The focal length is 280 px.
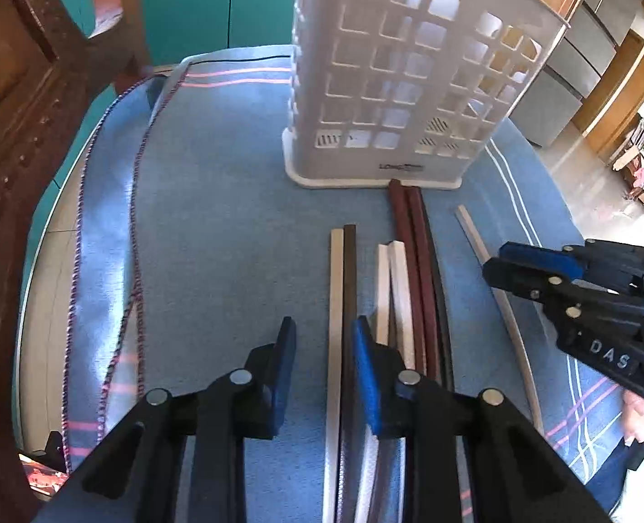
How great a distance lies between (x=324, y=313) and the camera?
135mm

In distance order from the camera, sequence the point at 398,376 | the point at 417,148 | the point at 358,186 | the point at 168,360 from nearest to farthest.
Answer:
1. the point at 398,376
2. the point at 168,360
3. the point at 417,148
4. the point at 358,186

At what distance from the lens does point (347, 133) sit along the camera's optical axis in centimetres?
14.0

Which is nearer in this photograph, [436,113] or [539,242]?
[436,113]

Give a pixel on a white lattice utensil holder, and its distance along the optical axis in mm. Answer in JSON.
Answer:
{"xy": [403, 77], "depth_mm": 107}

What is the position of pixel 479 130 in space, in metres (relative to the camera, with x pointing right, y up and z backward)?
(0.099, 0.083, -0.142)

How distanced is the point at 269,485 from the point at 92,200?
0.19 meters

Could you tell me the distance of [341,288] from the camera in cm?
14.2

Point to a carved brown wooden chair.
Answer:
[12, 155]

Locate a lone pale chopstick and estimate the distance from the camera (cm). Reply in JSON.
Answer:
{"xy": [508, 318], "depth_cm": 14.9}

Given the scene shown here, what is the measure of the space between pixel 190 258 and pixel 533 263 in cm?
19.0

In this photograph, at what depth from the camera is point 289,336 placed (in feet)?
0.37

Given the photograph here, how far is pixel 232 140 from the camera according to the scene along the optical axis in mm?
170

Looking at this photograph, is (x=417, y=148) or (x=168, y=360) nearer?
(x=168, y=360)

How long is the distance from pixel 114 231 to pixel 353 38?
0.523 ft

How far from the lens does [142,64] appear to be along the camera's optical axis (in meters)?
0.15

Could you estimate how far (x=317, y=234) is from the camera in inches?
6.13

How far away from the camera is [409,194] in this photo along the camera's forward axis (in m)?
0.18

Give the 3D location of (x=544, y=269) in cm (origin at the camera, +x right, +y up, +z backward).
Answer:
(12.1, -0.5, -11.6)

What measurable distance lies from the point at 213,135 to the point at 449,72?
15.1 centimetres
